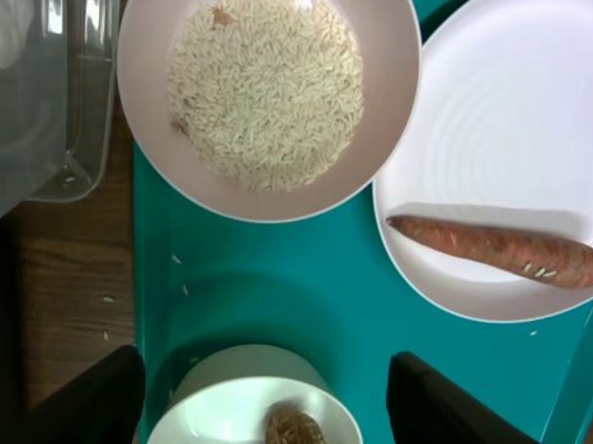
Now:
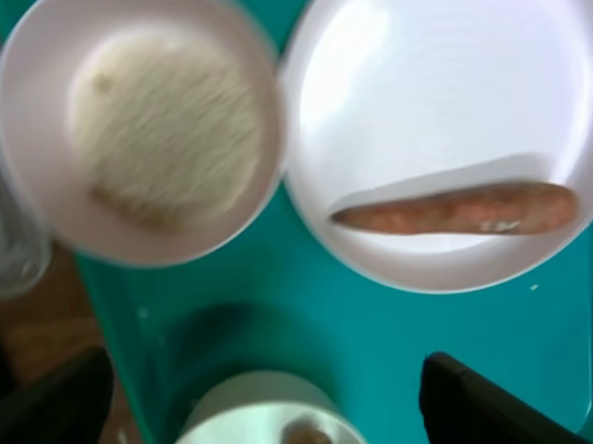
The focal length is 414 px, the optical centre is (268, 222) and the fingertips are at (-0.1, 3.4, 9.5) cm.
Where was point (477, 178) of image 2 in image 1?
[528, 222]
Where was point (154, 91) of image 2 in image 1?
[271, 42]
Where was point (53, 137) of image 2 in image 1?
[161, 56]
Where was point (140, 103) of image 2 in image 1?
[254, 49]
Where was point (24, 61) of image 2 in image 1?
out of view
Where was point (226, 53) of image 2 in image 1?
[350, 29]
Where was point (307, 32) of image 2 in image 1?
[444, 30]
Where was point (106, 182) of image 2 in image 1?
[196, 116]
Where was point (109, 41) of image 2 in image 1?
out of view
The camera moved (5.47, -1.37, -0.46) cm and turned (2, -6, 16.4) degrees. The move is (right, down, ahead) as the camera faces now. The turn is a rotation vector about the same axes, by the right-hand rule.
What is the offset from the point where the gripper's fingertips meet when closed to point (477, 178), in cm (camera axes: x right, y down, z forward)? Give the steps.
Match in image 1: (528, 222)
Lens distortion: small
With the camera's turn undone = (528, 222) rotated by (-2, 6, -16.4) degrees = (582, 152)
Shift in x = 582 - 477 = 105 px
Pixels from centre = 582 - 268 = 314 px
Depth = (focal length · move right - pixels from centre · move ahead) / shift = (414 · 5.47 - 314 · (-0.46)) / 105 = (2264.58 - (-144.44)) / 105 = 2409.02 / 105 = 22.9 cm
Right of the camera = (x - centre x) · depth / focal length = (477 - 268) · 22.9 / 414 = 11.6 cm
Down from the camera = (y - centre y) · depth / focal length = (178 - 222) · 22.9 / 414 = -2.4 cm
From the fingertips = (right, down, depth) - fingertips = (11.6, -2.4, 22.9) - (-0.1, 3.4, 9.5) = (11.7, -5.8, 13.4) cm
Is that point where the fingertips would close? no
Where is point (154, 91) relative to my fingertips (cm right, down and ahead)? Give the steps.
Match in image 1: (271, 42)
Lens distortion: small
With the camera's turn undone = (271, 42) rotated by (-2, 6, -16.4) degrees = (265, 59)
Shift in x = 265 - 154 = 111 px
Pixels from centre = 265 - 268 = -3 px
Depth = (focal length · move right - pixels from centre · move ahead) / shift = (414 · 5.47 - (-3) · (-0.46)) / 111 = (2264.58 - 1.38) / 111 = 2263.2 / 111 = 20.4 cm
Right of the camera = (x - centre x) · depth / focal length = (154 - 268) · 20.4 / 414 = -5.6 cm
Down from the camera = (y - centre y) · depth / focal length = (91 - 222) · 20.4 / 414 = -6.5 cm
From the fingertips = (right, down, depth) - fingertips = (-5.6, -6.5, 20.4) - (-0.1, 3.4, 9.5) = (-5.5, -9.9, 10.9) cm
Is that point where the fingertips would close? no
